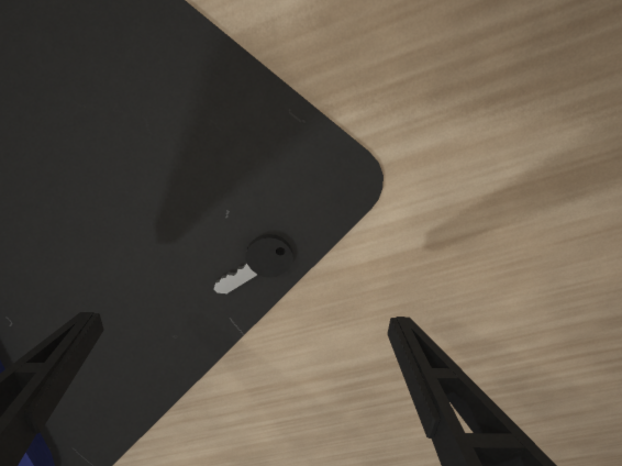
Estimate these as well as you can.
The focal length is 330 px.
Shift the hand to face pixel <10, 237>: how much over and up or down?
left 103 millimeters; up 17 millimeters

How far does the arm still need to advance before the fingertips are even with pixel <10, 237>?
~32 millimeters

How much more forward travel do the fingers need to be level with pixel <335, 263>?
~31 millimeters

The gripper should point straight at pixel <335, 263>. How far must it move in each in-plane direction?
right 37 millimeters; up 5 millimeters

